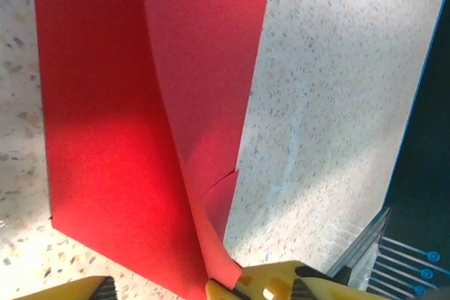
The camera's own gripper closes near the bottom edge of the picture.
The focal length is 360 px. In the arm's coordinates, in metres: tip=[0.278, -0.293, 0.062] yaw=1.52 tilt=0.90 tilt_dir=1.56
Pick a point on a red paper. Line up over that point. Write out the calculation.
Red paper: pixel (122, 199)
Where the gripper would land: (90, 225)
Gap right in the image ≈ 0.012 m
Gap up in the image ≈ 0.006 m
Image right, in the arm's axes = (cos(yaw), sin(yaw)) = (cos(1.52), sin(1.52)) = (0.051, 0.999)
Image up, in the arm's axes = (-sin(yaw), cos(yaw)) = (-0.999, 0.051)
Move = gap right × image right + gap up × image up = 0.012 × (0.051, 0.999) + 0.006 × (-0.999, 0.051) = (-0.005, 0.012) m
Target = tip + move = (0.278, -0.293) + (-0.005, 0.012) = (0.273, -0.281) m
Distance to move = √((-0.005)² + 0.012²) = 0.013 m
Lined up to begin with (within 0.02 m)? 0.013 < 0.02, so yes
